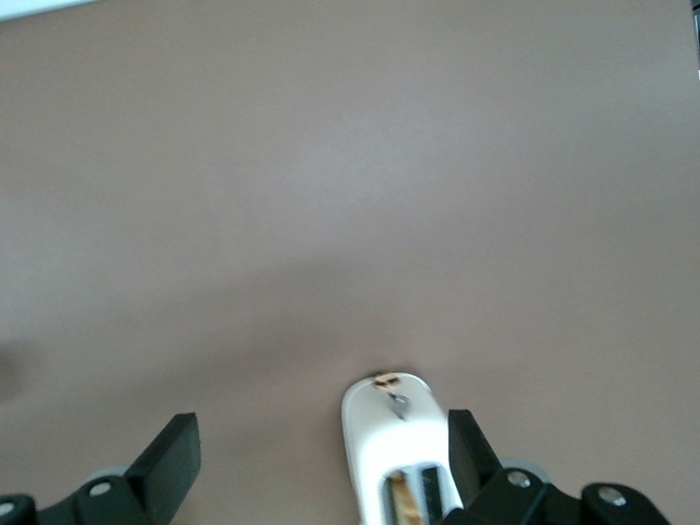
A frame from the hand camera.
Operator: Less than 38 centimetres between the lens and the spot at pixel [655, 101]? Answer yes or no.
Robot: no
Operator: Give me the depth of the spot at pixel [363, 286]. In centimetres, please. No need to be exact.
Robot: Roughly 63 centimetres.
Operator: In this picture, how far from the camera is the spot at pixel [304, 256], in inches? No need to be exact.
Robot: Somewhere near 24 inches.
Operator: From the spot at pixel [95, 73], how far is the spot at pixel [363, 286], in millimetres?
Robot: ~467 millimetres
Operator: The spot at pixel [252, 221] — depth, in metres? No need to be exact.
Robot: About 0.61 metres from the camera.
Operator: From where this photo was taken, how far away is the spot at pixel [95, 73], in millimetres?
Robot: Somewhere near 563 millimetres.
